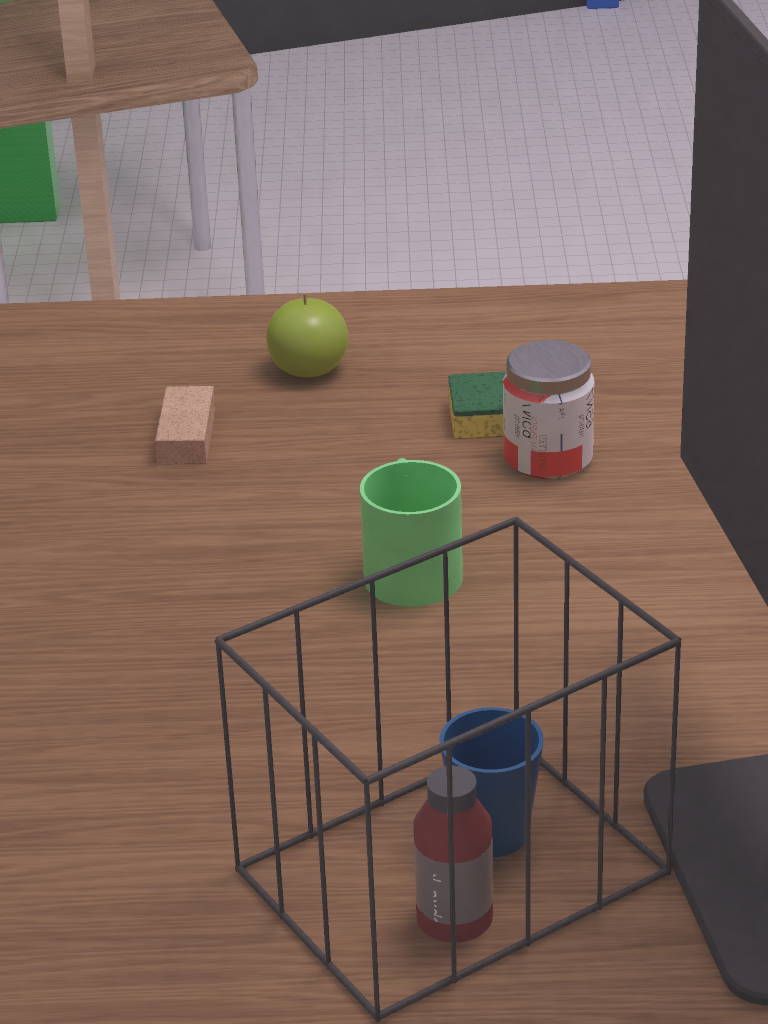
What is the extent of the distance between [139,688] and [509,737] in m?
0.303

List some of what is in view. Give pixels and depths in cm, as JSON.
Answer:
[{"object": "bottle", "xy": [466, 859], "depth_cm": 142.7}, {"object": "jar", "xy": [548, 409], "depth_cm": 186.8}]

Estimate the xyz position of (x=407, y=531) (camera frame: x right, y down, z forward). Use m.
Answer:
(0.017, 0.014, 1.730)

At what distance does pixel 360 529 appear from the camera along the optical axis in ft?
6.095

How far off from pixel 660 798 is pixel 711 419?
0.835ft

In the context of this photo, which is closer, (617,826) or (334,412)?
(617,826)

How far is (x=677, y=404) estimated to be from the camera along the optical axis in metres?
2.003

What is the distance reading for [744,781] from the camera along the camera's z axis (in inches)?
61.73

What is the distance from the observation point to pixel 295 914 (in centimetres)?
148.9

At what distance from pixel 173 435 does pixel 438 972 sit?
0.642 meters

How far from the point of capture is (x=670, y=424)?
1.976 m

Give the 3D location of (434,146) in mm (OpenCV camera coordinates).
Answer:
(90, -653, 4206)

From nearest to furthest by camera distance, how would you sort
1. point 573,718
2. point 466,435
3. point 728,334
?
point 728,334, point 573,718, point 466,435

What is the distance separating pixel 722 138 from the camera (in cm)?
146.9

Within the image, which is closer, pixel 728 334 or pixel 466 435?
pixel 728 334

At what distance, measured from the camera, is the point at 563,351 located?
74.57 inches

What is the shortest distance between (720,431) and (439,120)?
2826 millimetres

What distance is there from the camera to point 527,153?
13.674 ft
